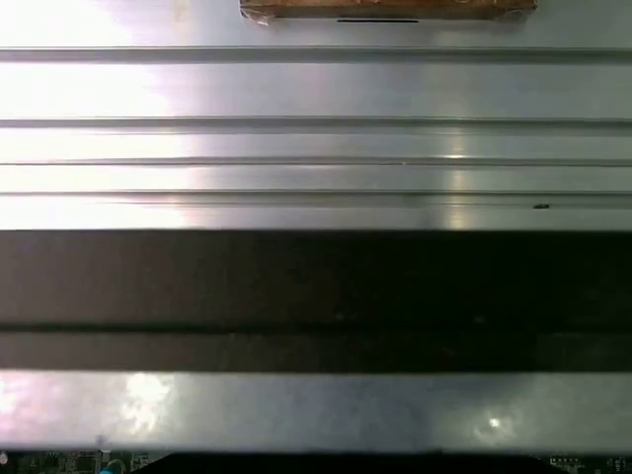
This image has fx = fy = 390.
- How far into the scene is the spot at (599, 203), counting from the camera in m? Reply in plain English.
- It's 0.216 m away.
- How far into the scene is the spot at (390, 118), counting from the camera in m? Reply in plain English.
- It's 0.214 m away.
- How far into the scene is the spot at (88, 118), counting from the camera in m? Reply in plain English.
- It's 0.213 m away.
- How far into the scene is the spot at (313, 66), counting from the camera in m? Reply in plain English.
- It's 0.214 m away.
